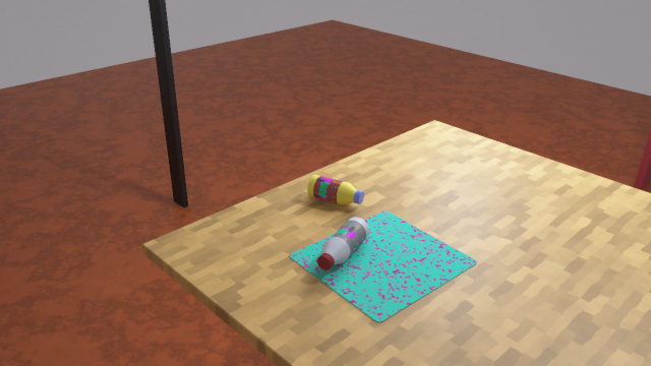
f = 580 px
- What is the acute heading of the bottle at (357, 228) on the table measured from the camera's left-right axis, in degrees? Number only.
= 60
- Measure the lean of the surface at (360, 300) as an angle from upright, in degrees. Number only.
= 90
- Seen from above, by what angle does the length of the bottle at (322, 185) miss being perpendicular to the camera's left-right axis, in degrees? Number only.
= 64
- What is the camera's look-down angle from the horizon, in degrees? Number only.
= 28
